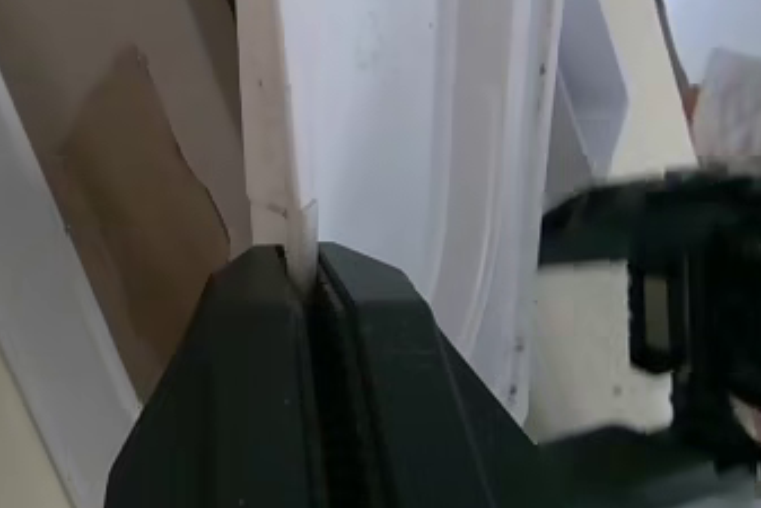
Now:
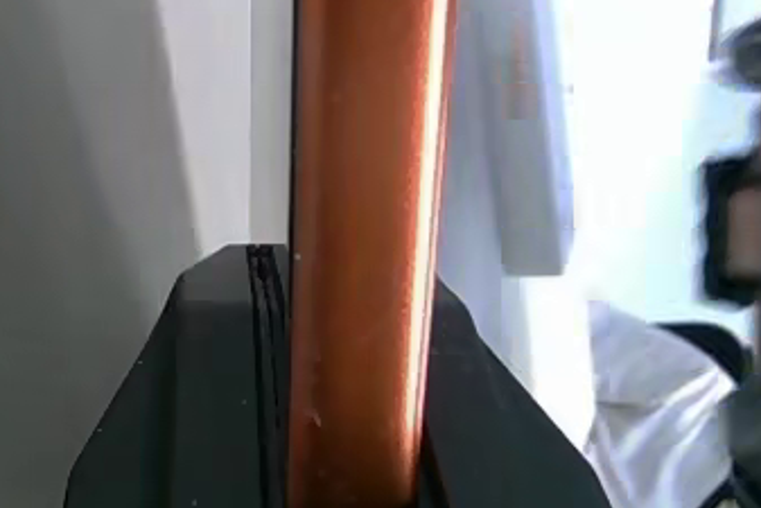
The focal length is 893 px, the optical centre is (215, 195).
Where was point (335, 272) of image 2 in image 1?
moved
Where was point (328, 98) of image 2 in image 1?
moved
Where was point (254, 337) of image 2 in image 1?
on the gripper
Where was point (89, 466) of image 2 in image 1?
on the gripper
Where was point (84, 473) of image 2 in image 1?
on the gripper
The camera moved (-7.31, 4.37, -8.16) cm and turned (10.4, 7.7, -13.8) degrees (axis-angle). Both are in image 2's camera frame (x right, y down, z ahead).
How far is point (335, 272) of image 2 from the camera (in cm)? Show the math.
In image 1: it moved, so can't triangulate
Estimated depth ≈ 6.0 cm
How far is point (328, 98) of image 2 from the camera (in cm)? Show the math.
In image 1: it moved, so can't triangulate
Estimated depth ≈ 6.0 cm
